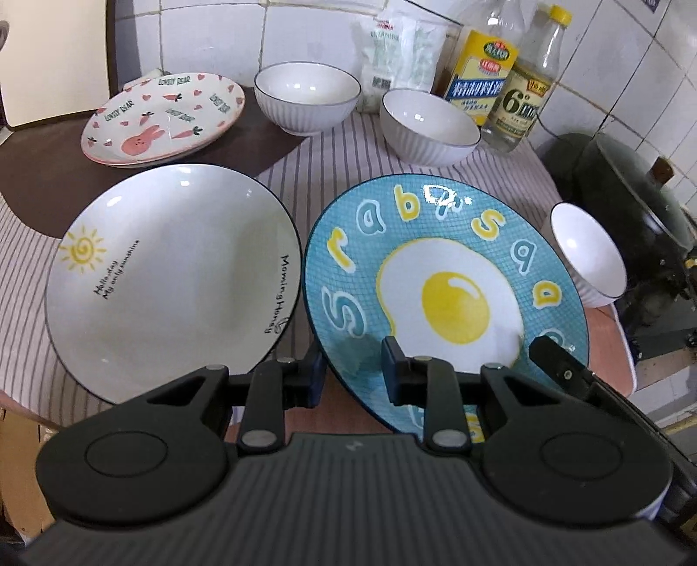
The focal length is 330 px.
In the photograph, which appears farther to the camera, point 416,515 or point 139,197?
point 139,197

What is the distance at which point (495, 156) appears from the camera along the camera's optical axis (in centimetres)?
42.2

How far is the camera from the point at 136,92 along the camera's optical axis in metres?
0.31

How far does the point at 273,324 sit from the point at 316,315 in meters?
0.05

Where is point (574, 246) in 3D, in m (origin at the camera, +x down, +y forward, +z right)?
(-0.028, 0.309, 0.258)

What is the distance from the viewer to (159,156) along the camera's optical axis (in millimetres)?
247

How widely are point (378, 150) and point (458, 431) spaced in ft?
1.14

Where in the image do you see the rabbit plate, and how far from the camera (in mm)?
[165,117], 323 mm

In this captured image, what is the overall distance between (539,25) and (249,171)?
436 mm

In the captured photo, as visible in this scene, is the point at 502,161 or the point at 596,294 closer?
the point at 596,294

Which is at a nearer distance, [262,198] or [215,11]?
[262,198]

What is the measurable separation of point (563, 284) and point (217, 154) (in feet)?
1.12

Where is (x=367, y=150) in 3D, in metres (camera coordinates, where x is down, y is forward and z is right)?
(-0.139, 0.357, 0.020)

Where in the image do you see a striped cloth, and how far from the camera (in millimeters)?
[330,165], 330 millimeters

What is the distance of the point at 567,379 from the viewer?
0.15 meters

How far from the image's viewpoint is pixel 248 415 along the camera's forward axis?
69mm

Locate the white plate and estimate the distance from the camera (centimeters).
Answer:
[174, 278], 22.3 centimeters

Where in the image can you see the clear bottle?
[522, 100]

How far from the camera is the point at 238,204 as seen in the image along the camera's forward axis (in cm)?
24.1

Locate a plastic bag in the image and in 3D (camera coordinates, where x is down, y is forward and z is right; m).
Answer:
(404, 52), at (-0.282, 0.346, 0.070)

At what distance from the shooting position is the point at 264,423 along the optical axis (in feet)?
0.22

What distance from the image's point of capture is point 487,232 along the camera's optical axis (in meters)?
0.24

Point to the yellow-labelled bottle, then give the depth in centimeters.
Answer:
(479,82), 34.5 centimeters
